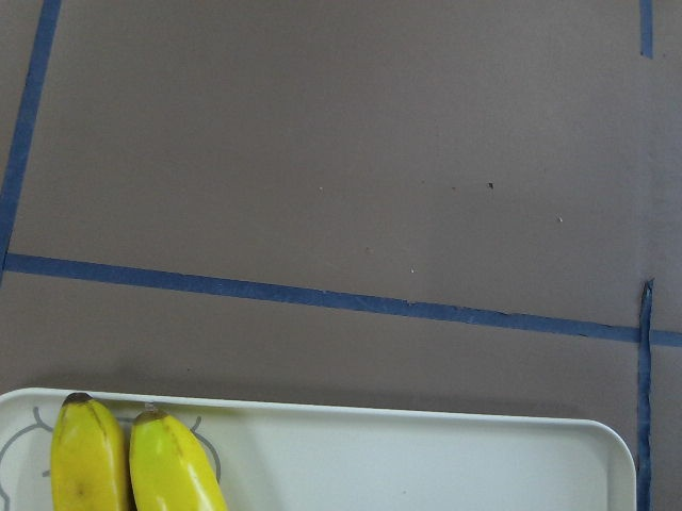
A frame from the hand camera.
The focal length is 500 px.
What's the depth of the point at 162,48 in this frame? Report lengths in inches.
Approx. 11.8 in
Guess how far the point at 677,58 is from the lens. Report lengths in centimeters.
Approx. 36.8 cm
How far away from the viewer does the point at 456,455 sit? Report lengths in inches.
Approx. 11.7 in
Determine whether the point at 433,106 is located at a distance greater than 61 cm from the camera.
No
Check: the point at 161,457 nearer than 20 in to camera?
Yes
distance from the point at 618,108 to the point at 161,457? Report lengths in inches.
Approx. 14.5 in
